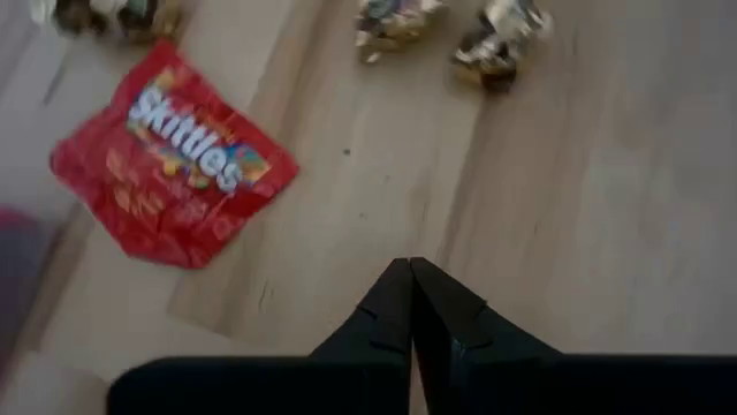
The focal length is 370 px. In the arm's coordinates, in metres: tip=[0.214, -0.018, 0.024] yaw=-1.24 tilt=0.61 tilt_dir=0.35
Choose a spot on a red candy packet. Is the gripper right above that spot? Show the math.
Red candy packet: pixel (173, 167)
Going straight down, the gripper lands at: (399, 283)
Gap right in the picture ≈ -0.086 m
Gap up in the picture ≈ 0.042 m
Picture right, in the arm's axes = (cos(yaw), sin(yaw)) = (cos(-1.24), sin(-1.24)) = (0.325, -0.946)
Picture up, in the arm's axes = (-sin(yaw), cos(yaw)) = (0.946, 0.325)
Move = gap right × picture right + gap up × picture up = -0.086 × (0.325, -0.946) + 0.042 × (0.946, 0.325) = (0.012, 0.095) m
Target = tip + move = (0.214, -0.018) + (0.012, 0.095) = (0.226, 0.077) m
Length of the move = √(0.012² + 0.095²) = 0.096 m
Lined up (within 0.02 m)? 0.096 ≥ 0.02, so no
